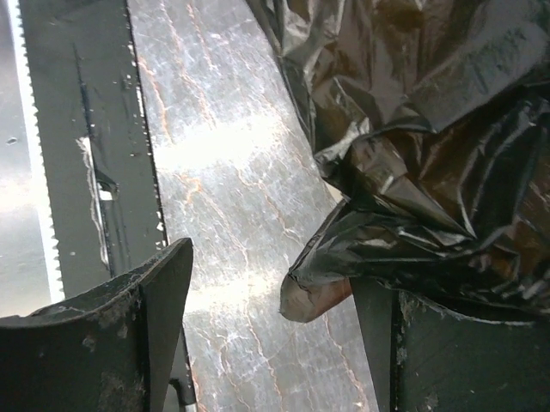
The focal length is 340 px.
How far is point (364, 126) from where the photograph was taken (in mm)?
72

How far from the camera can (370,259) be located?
0.082m

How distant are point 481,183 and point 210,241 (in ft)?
0.918

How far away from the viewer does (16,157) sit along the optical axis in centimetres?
35.0

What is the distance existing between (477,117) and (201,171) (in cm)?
28.1

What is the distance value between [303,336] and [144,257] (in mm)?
172

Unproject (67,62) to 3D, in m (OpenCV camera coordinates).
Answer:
(-0.217, -0.153, 0.350)

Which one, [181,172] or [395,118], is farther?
[181,172]

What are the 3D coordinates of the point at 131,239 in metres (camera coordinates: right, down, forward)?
(-0.142, 0.032, 0.335)

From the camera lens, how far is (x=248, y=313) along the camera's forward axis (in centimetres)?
32.1

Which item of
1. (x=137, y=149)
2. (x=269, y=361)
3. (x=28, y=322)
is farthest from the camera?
(x=137, y=149)

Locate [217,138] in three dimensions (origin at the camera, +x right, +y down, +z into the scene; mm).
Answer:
(-55, -68, 332)

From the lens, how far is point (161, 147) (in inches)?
13.30

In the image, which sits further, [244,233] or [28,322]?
[244,233]

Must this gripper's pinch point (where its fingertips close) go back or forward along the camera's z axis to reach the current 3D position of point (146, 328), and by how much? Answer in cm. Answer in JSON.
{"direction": "back", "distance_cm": 5.3}

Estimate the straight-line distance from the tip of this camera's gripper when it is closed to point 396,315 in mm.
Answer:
68

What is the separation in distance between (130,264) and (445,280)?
31.8 centimetres

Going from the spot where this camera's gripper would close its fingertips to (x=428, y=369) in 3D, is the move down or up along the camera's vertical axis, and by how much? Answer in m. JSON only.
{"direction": "down", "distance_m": 0.019}

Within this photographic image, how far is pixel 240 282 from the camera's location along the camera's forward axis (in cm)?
32.4

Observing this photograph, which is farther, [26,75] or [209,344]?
[26,75]

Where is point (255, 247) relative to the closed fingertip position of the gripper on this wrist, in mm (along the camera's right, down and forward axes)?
(-15, 21, 174)

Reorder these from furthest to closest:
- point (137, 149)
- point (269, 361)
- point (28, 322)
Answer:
point (137, 149) → point (269, 361) → point (28, 322)

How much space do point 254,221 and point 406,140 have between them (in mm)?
256

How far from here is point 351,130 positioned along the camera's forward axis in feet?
0.240

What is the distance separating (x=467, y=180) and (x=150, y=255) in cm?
31.2

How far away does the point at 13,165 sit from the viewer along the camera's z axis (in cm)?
35.0

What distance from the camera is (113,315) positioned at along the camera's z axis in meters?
0.077
